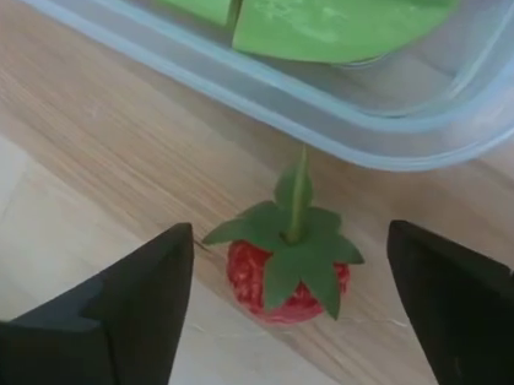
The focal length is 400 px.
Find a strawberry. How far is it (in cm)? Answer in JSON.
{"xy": [292, 253], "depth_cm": 10.4}
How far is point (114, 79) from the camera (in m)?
0.129
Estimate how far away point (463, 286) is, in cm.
7.4
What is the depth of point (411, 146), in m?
0.063
